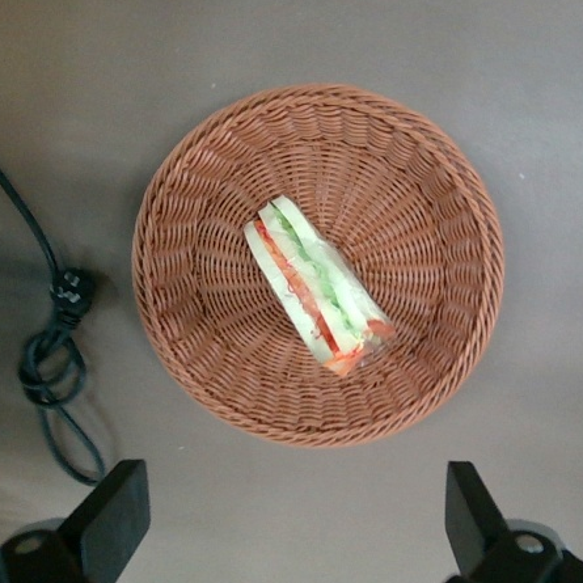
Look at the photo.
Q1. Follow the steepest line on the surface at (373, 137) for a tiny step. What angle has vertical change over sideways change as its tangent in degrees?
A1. 61 degrees.

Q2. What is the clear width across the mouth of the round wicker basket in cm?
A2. 27.4 cm.

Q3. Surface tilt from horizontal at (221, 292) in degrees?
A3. 3 degrees.

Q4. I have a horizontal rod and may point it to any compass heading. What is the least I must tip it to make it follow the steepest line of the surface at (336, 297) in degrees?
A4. 47 degrees.

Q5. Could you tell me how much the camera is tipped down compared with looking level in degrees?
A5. 74 degrees.

